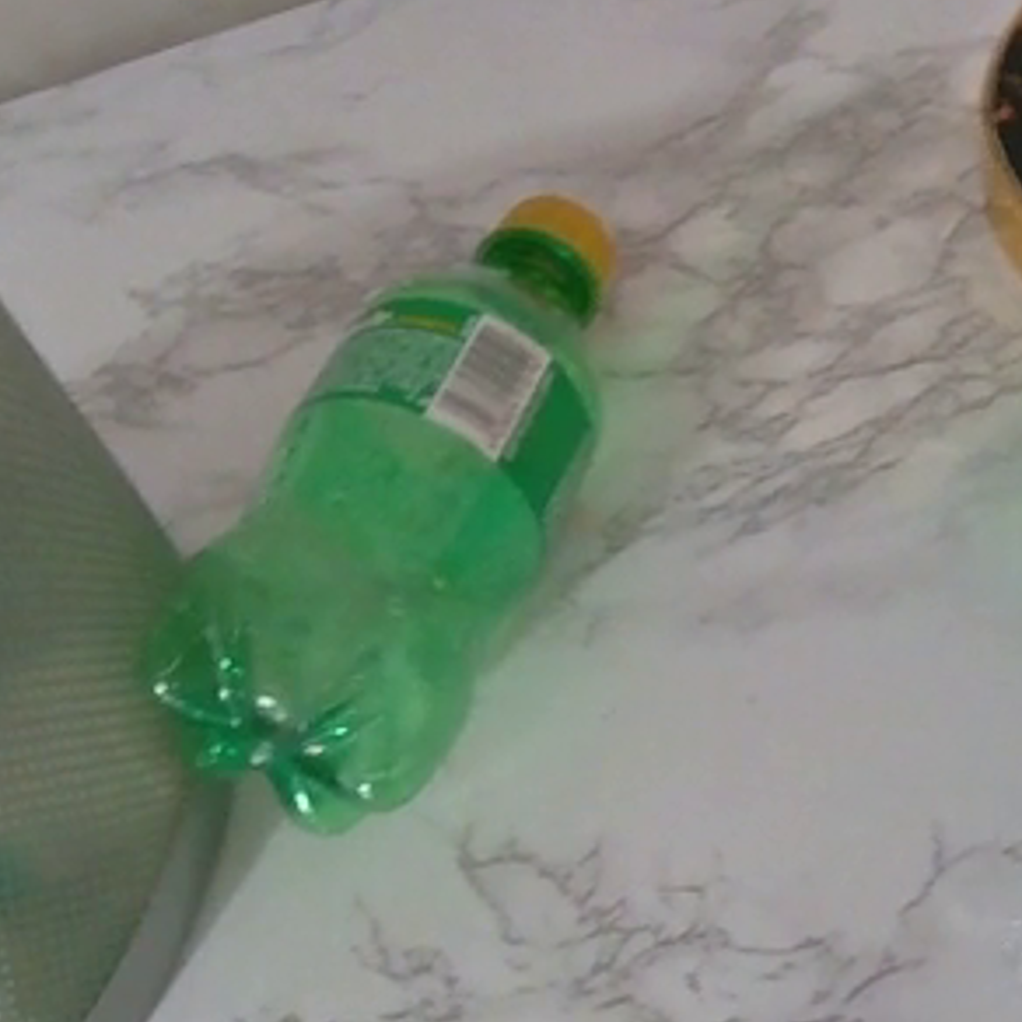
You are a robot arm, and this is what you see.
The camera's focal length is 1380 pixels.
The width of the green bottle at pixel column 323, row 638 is 2.3 inches.
